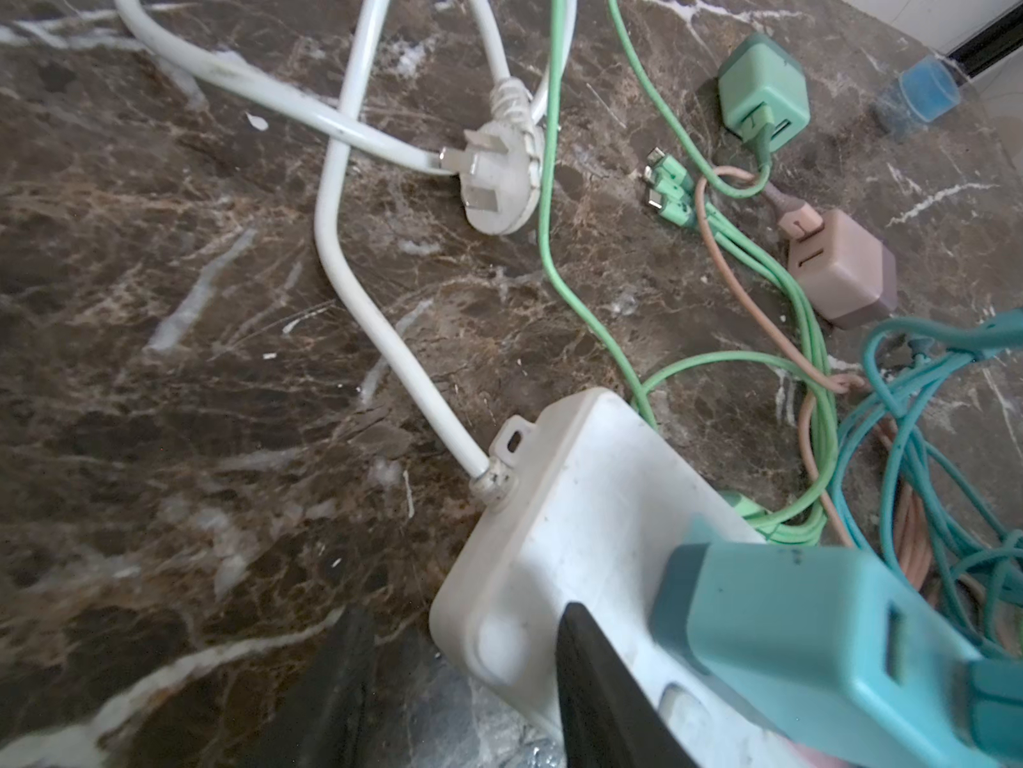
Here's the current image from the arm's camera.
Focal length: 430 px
1. Looking at the picture, what's the actual width of the green charger at (763, 92)? Measure in centimeters. Round it.
around 6 centimetres
2. Measure the straight-line distance from the mauve charger at (842, 272) to the green charger at (763, 92). Measure in centimeters. Round it.
around 10 centimetres
3. The green charger at (763, 92) is how far from the camera? Measure in centimeters. Round it.
around 22 centimetres
